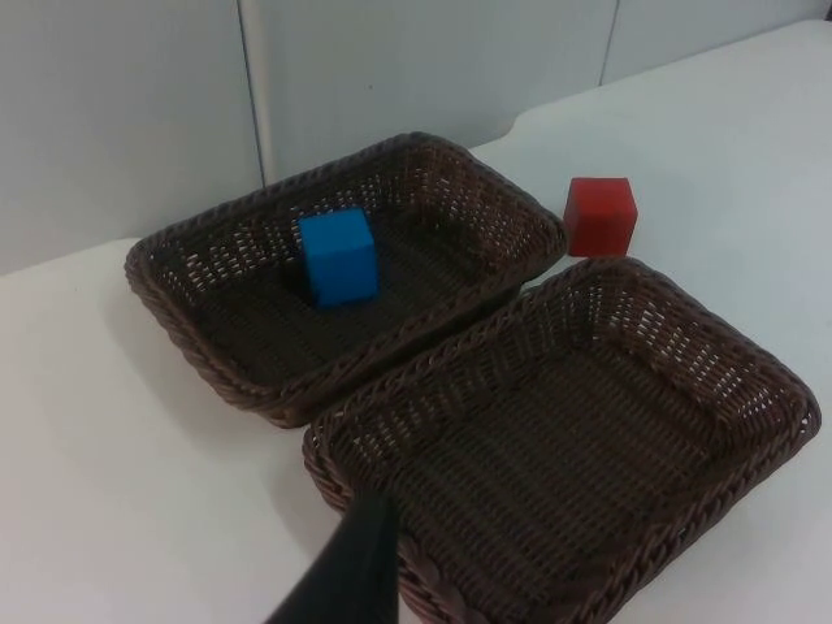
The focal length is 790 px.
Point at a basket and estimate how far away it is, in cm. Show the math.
Pixel: (553, 451)
Edge pixels: (473, 326), (663, 567)
Span in pixels = √((663 − 473)² + (567 − 326)²) = 307 px
Actual span ≈ 19.2 cm
Distance = focal length × actual span ÷ span in pixels = 790 × 19.2 ÷ 307 = 49.4 cm
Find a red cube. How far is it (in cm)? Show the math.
Pixel: (599, 217)
Edge pixels: (564, 217), (636, 217)
Span in pixels = 636 − 564 = 72 px
Actual span ≈ 6.0 cm
Distance = focal length × actual span ÷ span in pixels = 790 × 6.0 ÷ 72 = 65.8 cm
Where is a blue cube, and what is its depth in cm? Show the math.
Pixel: (336, 239)
Edge pixels: (332, 213), (349, 301)
Span in pixels = √((349 − 332)² + (301 − 213)²) = 90 px
Actual span ≈ 6.8 cm
Distance = focal length × actual span ÷ span in pixels = 790 × 6.8 ÷ 90 = 59.7 cm
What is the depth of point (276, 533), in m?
0.50
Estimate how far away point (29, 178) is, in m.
0.60
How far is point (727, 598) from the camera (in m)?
0.48
